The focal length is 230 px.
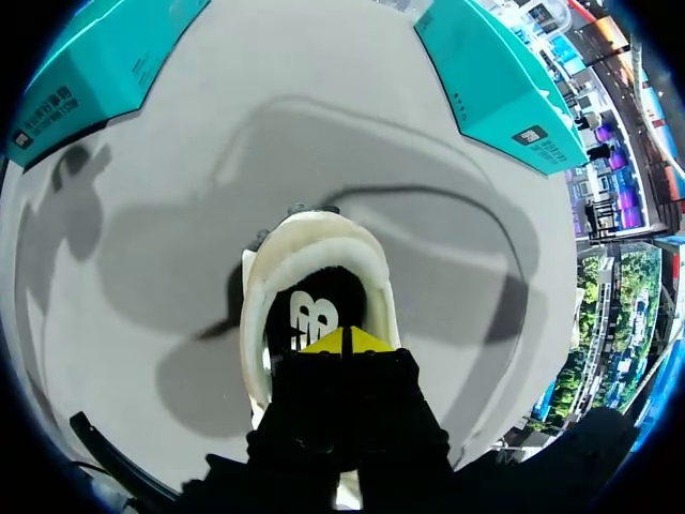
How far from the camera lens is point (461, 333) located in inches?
9.32

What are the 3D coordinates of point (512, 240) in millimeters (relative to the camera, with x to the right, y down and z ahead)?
(257, -11, 287)

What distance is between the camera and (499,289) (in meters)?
0.267

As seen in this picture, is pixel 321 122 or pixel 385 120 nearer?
pixel 321 122

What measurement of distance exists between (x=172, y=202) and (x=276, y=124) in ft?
0.390

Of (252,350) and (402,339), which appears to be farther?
(402,339)

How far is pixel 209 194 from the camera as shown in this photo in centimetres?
16.2

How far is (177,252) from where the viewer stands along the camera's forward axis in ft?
0.488

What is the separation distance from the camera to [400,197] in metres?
0.220

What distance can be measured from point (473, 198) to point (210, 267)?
303mm

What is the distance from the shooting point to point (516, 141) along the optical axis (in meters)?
0.262

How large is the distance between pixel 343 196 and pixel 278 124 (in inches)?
3.70

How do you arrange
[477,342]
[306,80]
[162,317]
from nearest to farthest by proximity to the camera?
[162,317] → [306,80] → [477,342]

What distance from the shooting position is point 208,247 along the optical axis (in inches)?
6.24

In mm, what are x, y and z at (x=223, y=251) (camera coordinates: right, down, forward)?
(-100, 3, 163)

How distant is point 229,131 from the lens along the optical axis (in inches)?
6.68

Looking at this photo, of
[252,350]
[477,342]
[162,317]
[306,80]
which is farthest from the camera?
[477,342]

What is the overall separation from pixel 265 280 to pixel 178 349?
145 mm

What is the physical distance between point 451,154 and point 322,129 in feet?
0.547

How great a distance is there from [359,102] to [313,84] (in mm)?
56

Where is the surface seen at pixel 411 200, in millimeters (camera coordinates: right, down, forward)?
(66, -48, 225)

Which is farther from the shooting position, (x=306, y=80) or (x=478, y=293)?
(x=478, y=293)

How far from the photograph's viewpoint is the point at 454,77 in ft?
0.797
